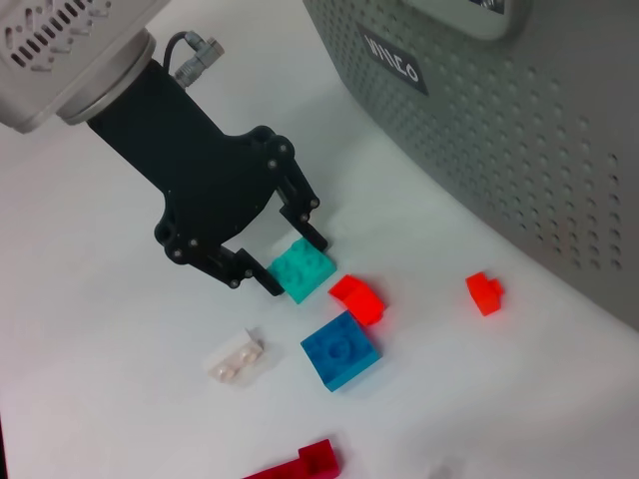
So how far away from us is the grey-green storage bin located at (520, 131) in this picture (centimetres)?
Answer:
22.6 centimetres.
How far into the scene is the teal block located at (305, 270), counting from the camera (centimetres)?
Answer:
36.0 centimetres.
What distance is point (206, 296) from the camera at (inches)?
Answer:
15.4 inches.
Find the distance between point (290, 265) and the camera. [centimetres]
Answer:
36.6 centimetres.
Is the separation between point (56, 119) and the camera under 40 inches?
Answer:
Yep.
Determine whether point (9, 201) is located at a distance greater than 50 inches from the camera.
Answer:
Nope.
